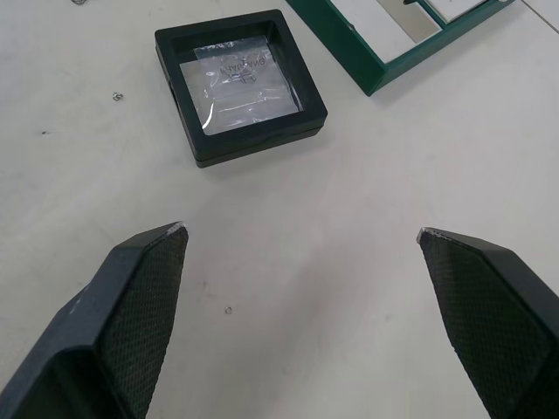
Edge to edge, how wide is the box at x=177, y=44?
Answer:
6.8 centimeters
